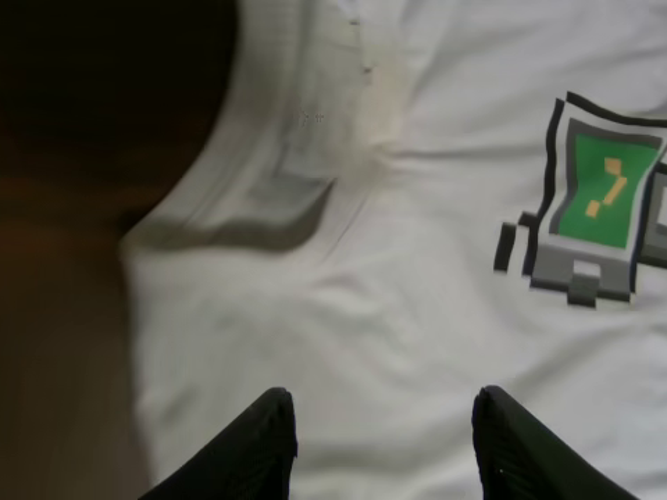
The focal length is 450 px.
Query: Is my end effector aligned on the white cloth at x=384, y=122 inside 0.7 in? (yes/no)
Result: no
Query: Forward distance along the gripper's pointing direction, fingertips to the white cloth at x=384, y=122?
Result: 0.140 m from the fingertips.
